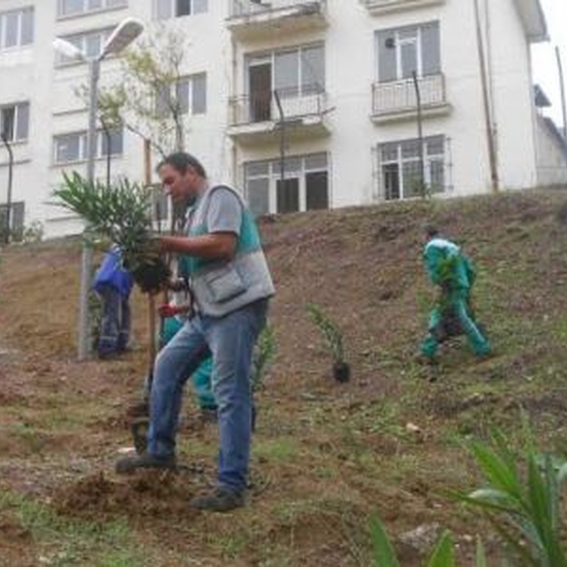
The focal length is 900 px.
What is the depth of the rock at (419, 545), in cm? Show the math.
Opposite edges: (396, 536), (438, 536)
Physical size: about 18.1 cm
Size in the image = 438 - 396 = 42 px
Distance = focal length * physical size / size in the image = 900 * 18.1 / 42 = 387.9 cm
